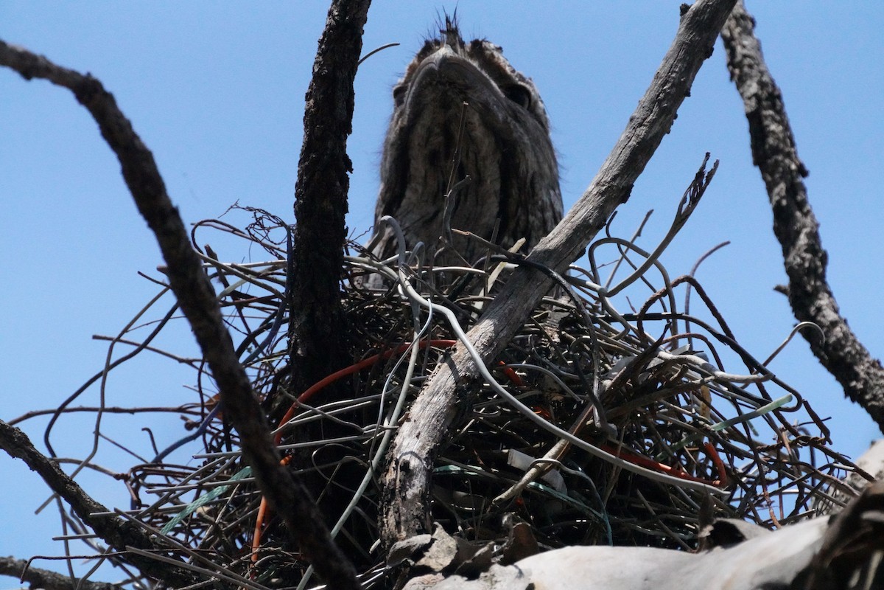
> Please work out how wide the orange wire @ 310,394 is. In meters, please. Answer in a sentence.
The true width of the orange wire @ 310,394 is 0.005 metres.
> How far does the orange wire @ 310,394 lie from the point of view of this shot (meters)? Answer in a sentence.
The orange wire @ 310,394 lies at roughly 0.911 metres from the camera.
